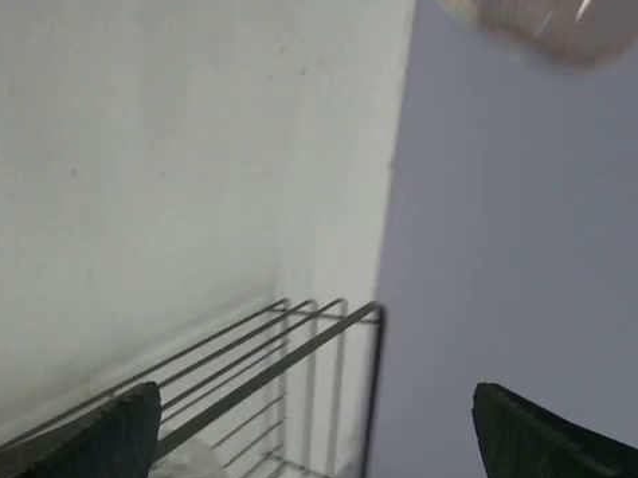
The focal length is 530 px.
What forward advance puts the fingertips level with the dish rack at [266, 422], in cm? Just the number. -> 20.2
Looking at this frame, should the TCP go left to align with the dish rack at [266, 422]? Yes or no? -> yes
